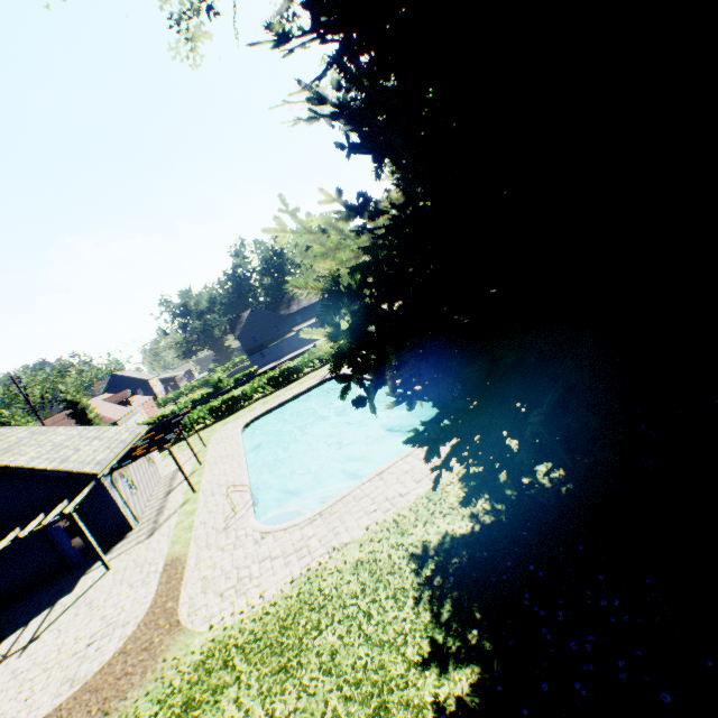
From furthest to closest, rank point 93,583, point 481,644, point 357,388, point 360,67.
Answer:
point 357,388, point 93,583, point 481,644, point 360,67

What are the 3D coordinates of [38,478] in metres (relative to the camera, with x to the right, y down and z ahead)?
(-15.03, 5.61, 16.84)

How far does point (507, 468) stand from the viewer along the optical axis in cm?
513

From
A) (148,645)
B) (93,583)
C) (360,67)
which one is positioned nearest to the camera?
(360,67)

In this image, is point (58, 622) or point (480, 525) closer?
point (480, 525)

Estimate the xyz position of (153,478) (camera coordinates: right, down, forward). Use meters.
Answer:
(-13.73, 7.97, 23.94)

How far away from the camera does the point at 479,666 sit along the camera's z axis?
585 centimetres

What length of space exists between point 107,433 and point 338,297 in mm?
25206

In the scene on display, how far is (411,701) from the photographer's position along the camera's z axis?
19.0 ft

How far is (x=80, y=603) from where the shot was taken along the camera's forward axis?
13617mm

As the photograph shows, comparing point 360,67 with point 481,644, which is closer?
point 360,67

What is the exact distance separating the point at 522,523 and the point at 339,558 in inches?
189

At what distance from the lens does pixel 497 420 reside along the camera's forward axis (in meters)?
5.83

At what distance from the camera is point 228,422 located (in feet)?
111

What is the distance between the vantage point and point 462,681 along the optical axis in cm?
576

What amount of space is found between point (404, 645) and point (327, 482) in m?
12.6

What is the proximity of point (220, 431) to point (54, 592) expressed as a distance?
16.3 metres

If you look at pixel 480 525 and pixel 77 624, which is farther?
pixel 77 624

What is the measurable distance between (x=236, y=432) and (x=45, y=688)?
735 inches

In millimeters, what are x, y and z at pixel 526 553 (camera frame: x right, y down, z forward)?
(3436, 3988, 7355)

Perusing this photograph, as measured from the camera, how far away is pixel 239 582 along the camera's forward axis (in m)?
10.6

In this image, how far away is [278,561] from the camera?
35.1ft

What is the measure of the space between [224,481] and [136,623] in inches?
325
